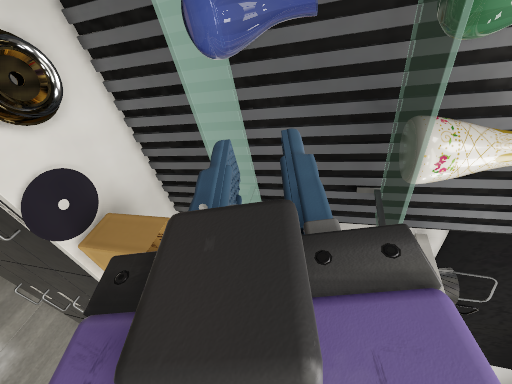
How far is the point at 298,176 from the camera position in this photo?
11.0 cm

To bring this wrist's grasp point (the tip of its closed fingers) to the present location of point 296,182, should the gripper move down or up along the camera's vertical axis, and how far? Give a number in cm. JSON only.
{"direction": "down", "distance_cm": 2.0}

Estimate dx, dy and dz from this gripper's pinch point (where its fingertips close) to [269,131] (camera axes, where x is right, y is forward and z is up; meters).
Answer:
(0.039, 0.585, 0.159)

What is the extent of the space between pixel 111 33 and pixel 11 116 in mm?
321

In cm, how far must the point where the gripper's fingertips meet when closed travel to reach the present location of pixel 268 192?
76.3

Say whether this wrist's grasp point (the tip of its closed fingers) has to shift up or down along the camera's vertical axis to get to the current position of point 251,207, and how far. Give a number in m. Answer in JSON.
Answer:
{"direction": "down", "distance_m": 0.028}

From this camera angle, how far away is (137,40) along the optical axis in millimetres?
667

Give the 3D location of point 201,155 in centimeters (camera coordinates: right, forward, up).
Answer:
(-19.6, 87.7, 13.1)

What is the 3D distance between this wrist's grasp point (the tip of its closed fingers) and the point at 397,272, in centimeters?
11.1

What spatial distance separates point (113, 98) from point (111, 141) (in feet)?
0.471

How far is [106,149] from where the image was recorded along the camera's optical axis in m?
0.794

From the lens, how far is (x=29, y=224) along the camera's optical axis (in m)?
0.594

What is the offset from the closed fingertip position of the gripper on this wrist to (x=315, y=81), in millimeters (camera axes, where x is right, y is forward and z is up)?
(147, 456, 252)

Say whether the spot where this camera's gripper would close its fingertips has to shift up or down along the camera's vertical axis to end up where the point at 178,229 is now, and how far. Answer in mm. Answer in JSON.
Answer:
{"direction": "down", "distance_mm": 33}

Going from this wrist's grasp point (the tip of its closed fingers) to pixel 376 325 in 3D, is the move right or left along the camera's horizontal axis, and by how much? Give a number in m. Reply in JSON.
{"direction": "right", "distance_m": 0.024}

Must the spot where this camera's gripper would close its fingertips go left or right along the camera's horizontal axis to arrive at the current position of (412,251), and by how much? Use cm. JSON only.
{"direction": "right", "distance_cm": 3.9}

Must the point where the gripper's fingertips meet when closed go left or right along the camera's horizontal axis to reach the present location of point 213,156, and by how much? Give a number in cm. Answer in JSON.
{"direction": "left", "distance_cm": 2.6}

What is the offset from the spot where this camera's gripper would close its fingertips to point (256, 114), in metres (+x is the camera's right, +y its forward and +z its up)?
(-0.001, 0.557, 0.202)

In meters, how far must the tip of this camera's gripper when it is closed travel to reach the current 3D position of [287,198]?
0.061
